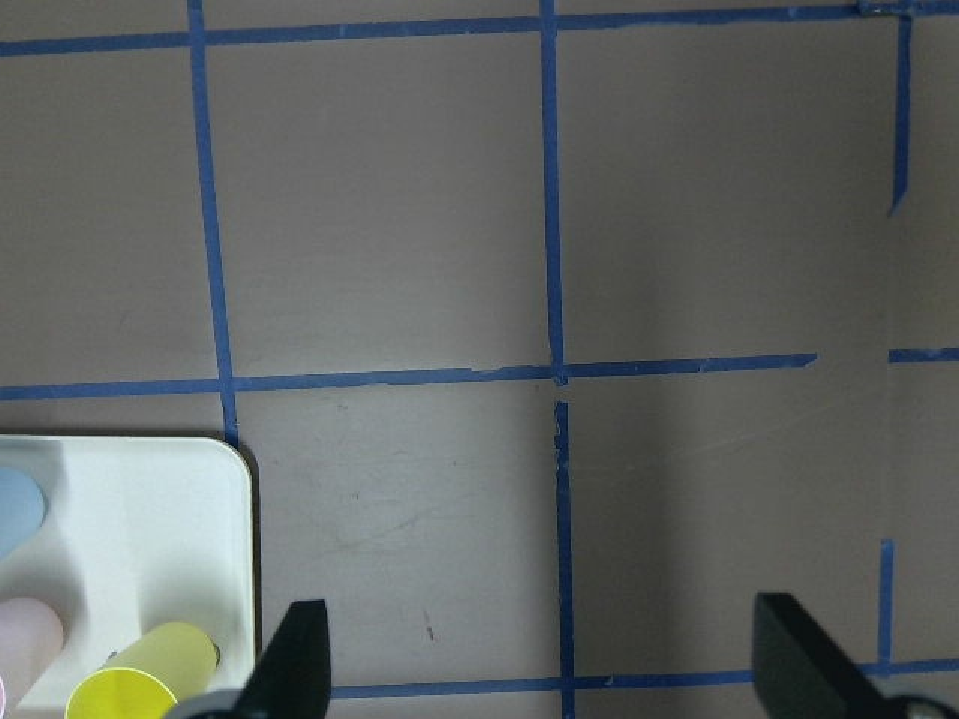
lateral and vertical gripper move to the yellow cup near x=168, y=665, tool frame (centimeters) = left 22.4, down 17.7
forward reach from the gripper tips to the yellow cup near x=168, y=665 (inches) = 11.0
